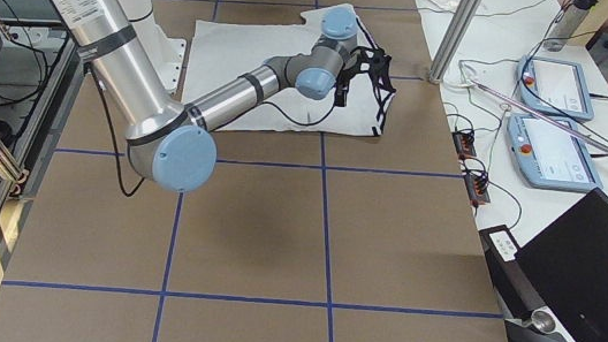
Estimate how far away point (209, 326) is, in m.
0.976
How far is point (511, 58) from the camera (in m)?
1.678
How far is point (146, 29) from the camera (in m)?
1.322
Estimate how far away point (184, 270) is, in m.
1.056
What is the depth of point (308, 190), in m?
1.193
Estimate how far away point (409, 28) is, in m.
1.619
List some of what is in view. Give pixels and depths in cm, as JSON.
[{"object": "black laptop", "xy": [555, 290], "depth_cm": 93.3}]
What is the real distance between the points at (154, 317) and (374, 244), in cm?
57.4
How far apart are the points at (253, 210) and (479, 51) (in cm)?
121.4
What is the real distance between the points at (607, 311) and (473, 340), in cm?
25.5
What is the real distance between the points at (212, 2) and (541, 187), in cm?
133.1
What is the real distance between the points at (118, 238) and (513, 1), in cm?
195.6
